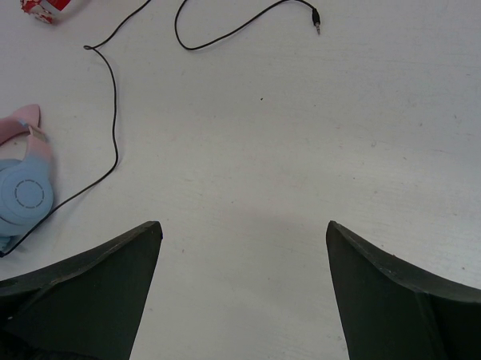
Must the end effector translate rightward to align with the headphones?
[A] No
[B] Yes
A
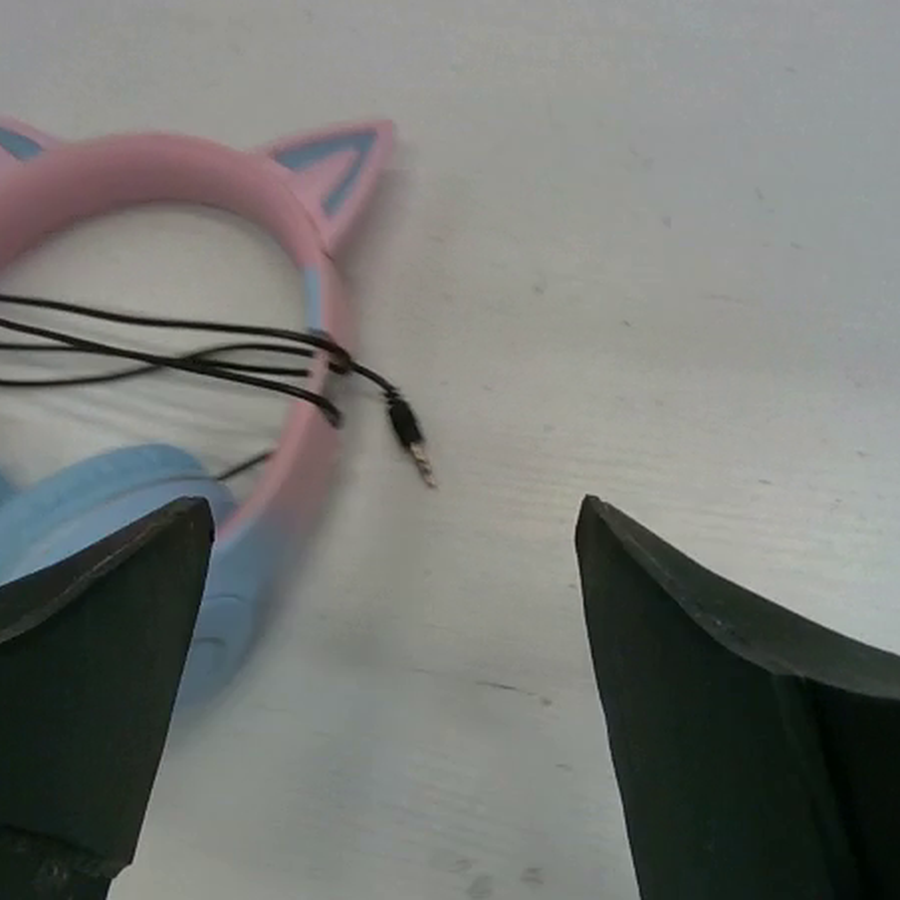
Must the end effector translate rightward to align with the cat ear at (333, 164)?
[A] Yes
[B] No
B
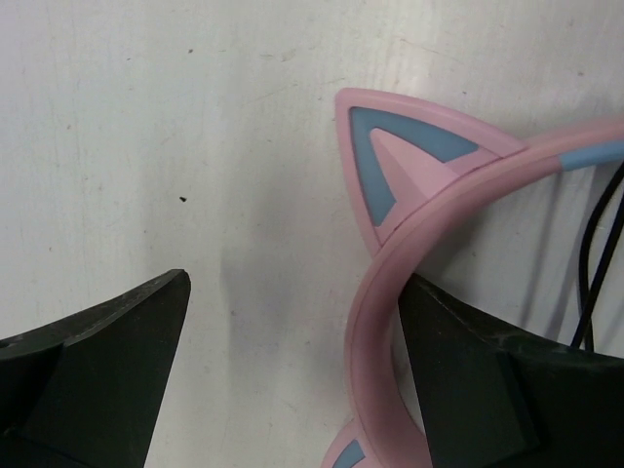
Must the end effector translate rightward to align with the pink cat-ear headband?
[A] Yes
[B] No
A
